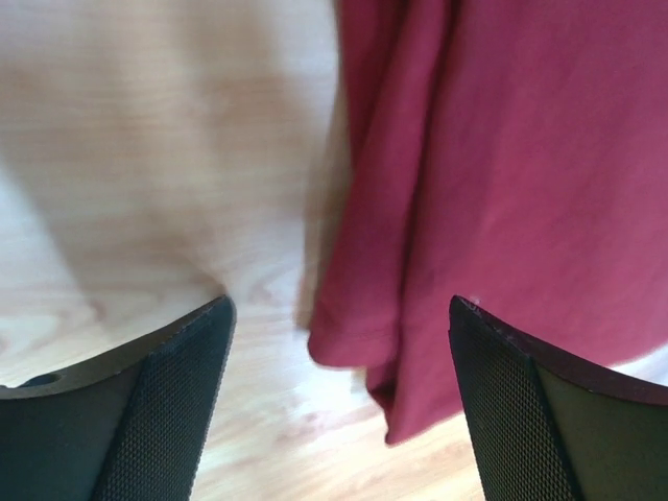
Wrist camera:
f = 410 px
the point at (x=617, y=166) distance from lens	7.2 inches
depth reading for the point at (x=57, y=71)	3.7 inches
Euclidean distance the point at (x=225, y=237) to the point at (x=57, y=71)	2.4 inches
the point at (x=558, y=428) or the point at (x=225, y=237) farther away	The point at (x=225, y=237)
measured depth of the point at (x=348, y=153)	5.3 inches
estimated depth of the point at (x=283, y=421)	8.0 inches
estimated depth of the point at (x=34, y=319)	4.9 inches
direct distance the point at (x=348, y=153)–the point at (x=617, y=166)	5.2 inches
